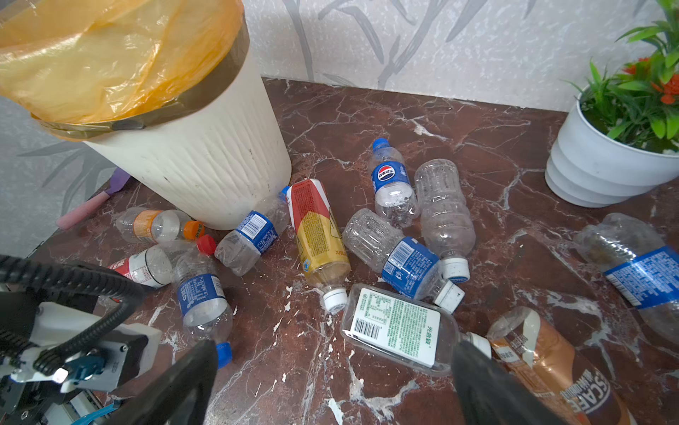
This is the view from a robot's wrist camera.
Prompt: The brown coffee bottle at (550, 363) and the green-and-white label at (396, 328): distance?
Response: About 13.8 centimeters, straight-line.

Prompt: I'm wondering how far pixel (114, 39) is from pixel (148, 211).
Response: Just about 30.9 centimeters.

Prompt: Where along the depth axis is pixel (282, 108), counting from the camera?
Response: 60.2 centimeters or so.

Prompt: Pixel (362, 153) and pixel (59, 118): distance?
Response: I get 40.4 centimeters.

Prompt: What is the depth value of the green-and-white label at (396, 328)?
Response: Roughly 27.4 centimeters from the viewpoint.

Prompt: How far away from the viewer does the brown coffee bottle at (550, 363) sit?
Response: 21.8 centimeters or so.

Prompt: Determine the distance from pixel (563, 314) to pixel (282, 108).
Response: ~62.4 centimeters

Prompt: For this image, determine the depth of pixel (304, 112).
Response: The camera is 57.7 centimeters from pixel (304, 112).

